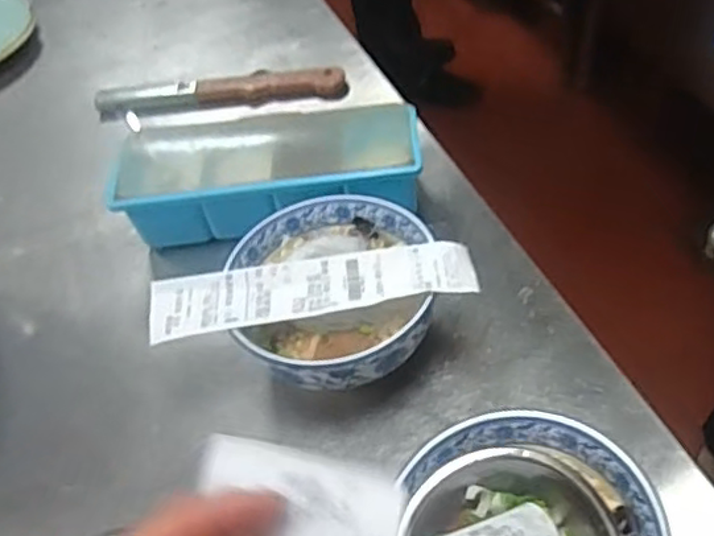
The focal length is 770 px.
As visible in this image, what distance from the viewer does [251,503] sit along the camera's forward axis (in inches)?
11.45

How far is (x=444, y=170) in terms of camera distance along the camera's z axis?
2.531 ft

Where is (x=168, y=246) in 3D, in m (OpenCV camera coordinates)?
(-0.174, -0.021, 0.764)

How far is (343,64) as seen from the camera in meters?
0.927

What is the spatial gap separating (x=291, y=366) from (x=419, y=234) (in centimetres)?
14.9

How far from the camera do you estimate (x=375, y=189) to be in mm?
716

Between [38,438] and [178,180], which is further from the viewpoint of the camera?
[178,180]

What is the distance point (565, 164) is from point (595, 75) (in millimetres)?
274

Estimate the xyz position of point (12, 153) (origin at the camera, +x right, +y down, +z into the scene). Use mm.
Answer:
(-362, -123, 887)

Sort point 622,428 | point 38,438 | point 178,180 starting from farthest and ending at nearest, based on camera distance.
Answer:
1. point 178,180
2. point 38,438
3. point 622,428

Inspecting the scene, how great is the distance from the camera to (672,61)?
146.5 centimetres

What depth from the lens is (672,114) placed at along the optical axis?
1538 millimetres

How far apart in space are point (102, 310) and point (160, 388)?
11.1 centimetres

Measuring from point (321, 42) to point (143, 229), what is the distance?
36.1 cm

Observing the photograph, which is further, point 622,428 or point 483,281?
point 483,281

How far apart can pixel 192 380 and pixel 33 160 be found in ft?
1.166

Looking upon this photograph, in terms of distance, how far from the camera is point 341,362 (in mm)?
573

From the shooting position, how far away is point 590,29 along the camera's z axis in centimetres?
177.2

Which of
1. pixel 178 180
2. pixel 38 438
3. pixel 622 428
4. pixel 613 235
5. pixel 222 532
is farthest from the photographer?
pixel 613 235

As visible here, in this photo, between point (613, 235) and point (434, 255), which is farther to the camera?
point (613, 235)

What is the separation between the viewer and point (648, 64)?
5.043ft

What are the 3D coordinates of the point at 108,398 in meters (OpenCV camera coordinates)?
(-0.198, 0.106, 0.672)

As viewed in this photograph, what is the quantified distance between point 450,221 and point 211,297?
242mm
